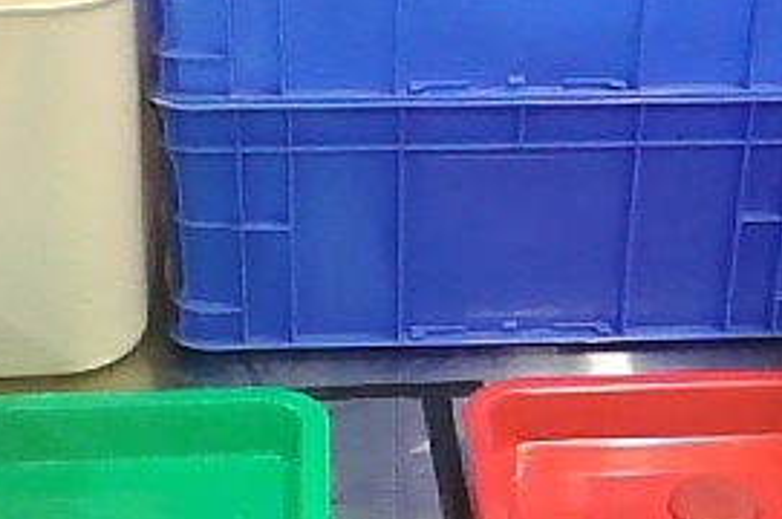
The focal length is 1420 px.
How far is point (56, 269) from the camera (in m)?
0.80
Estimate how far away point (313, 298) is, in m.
0.86
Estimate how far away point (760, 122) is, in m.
0.82
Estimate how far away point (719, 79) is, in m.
0.81
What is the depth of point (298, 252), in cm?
84.7
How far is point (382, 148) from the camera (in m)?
0.82
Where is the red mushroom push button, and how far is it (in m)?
(714, 517), 0.596 m
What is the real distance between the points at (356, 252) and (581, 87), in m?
0.16
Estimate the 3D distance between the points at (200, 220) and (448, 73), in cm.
16.9
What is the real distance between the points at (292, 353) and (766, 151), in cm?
30.5
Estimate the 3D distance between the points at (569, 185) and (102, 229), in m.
0.27
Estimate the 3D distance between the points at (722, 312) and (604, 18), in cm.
20.2
